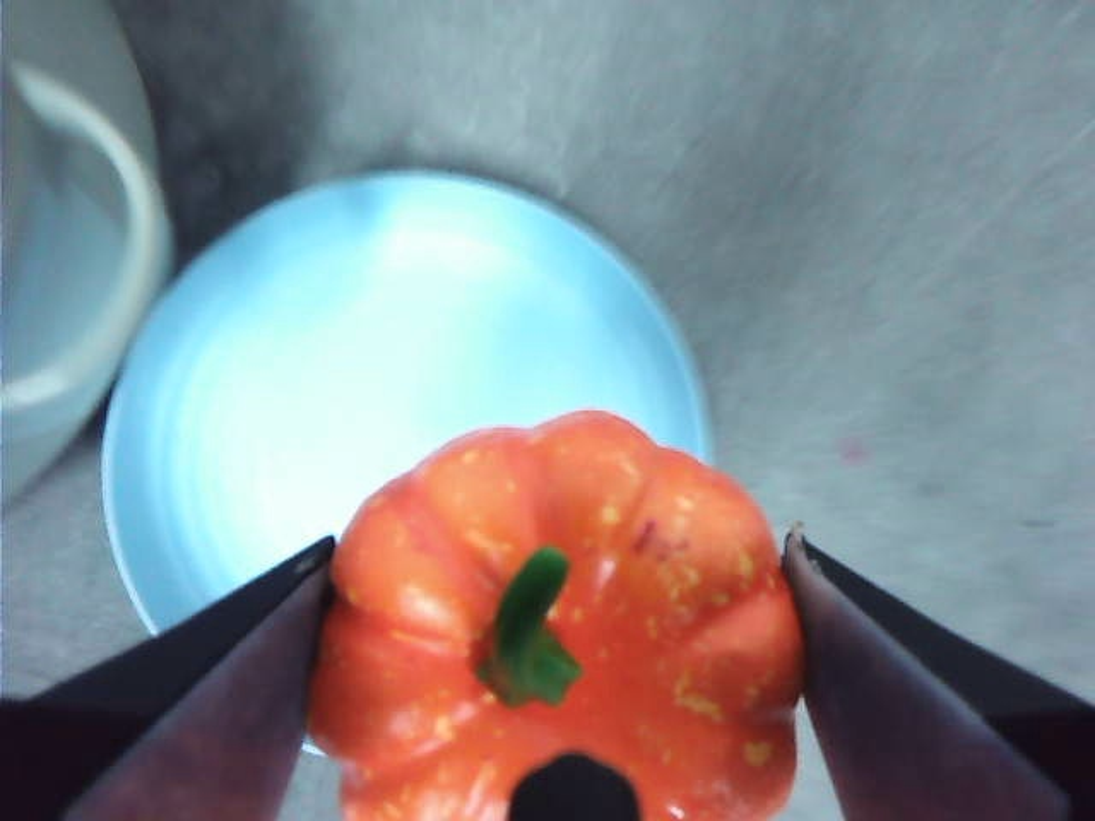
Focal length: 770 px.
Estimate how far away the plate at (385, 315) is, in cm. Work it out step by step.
Actual span ~ 18.7 cm
Opposite edges: (103, 451), (640, 283)
Span in pixels = sqrt((640 - 103)**2 + (451 - 283)**2) = 563 px
Distance = focal length * actual span / span in pixels = 770 * 18.7 / 563 = 25.6 cm
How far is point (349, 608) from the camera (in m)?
0.11
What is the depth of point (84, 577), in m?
0.27
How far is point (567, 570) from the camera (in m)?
0.10
